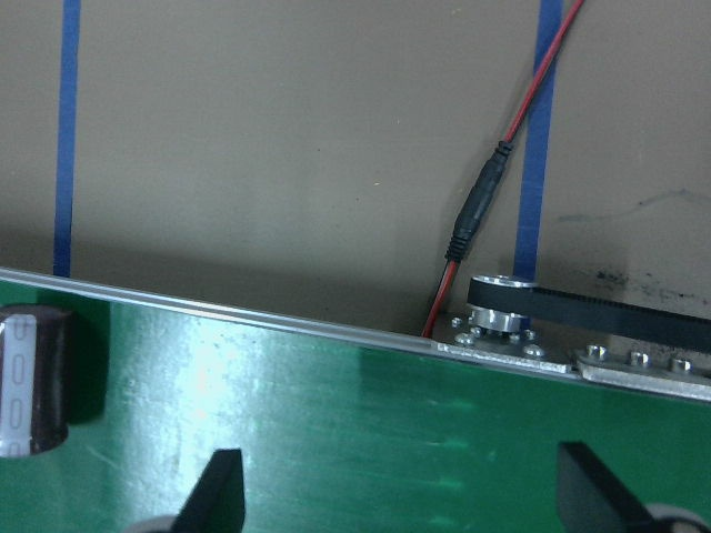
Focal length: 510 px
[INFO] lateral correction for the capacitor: Left
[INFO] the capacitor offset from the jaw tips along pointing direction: 3.8 cm
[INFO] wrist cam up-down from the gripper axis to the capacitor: Up 1.1 cm
